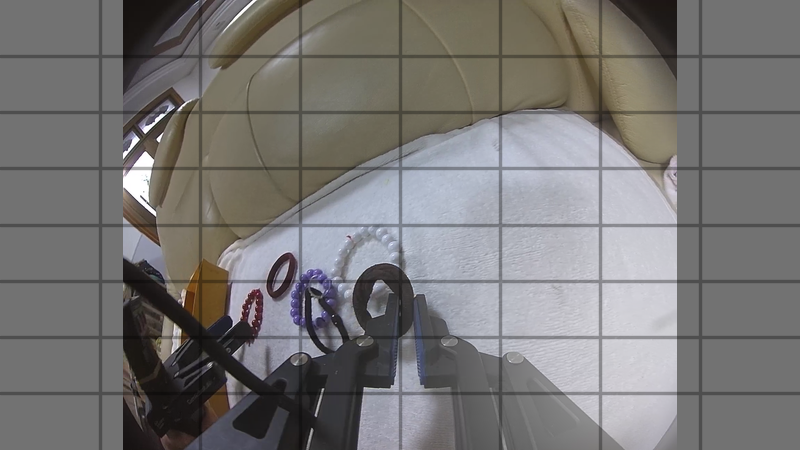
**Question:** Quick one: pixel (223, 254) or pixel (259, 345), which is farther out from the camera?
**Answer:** Pixel (223, 254)

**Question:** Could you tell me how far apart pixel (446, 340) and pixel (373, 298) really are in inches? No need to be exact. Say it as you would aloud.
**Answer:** Three inches

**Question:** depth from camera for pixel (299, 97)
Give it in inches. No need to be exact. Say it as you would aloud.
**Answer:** Eight inches

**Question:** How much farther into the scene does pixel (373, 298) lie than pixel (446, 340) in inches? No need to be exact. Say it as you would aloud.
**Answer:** Three inches

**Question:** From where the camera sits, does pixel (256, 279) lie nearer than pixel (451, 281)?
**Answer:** No

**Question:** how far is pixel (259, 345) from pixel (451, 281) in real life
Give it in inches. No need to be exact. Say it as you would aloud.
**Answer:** Nine inches

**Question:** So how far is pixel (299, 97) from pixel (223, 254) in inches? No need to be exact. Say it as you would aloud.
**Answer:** Sixteen inches

